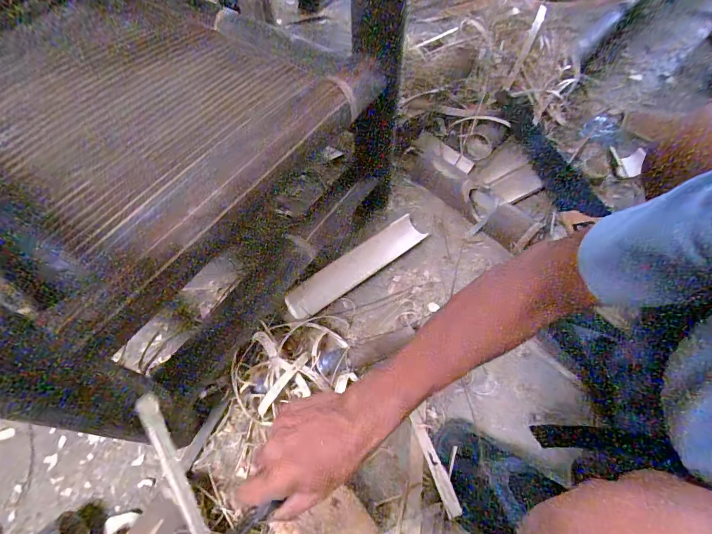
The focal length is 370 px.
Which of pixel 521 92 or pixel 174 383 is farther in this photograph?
pixel 521 92

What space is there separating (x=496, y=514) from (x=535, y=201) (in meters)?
0.616

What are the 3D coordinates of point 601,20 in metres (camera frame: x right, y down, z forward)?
(0.707, -0.709, 1.057)

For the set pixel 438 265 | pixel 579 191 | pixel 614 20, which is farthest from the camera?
pixel 614 20

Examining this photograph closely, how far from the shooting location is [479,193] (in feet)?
2.662

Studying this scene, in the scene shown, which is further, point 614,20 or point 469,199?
point 614,20

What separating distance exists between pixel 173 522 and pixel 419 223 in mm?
651

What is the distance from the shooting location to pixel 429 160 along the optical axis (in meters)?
0.865

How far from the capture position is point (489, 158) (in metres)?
0.862

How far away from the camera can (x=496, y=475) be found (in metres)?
0.541

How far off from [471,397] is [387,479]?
0.607 feet

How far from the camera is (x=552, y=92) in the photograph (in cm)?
84.1

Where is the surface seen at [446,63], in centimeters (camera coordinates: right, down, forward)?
(22.0, -49.2, 89.0)

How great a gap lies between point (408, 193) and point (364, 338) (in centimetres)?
35.4

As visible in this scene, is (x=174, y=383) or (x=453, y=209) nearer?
(x=174, y=383)

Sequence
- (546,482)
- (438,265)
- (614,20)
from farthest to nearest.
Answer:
(614,20) → (438,265) → (546,482)

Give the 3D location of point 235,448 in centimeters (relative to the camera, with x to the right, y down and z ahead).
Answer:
(-18.8, 28.3, 57.3)

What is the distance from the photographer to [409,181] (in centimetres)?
86.1

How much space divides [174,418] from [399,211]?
1.855 ft

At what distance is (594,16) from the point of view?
1096mm

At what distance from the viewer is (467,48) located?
0.849 m

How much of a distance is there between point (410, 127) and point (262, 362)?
23.86 inches

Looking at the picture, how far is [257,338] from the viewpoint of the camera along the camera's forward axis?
60.8 centimetres
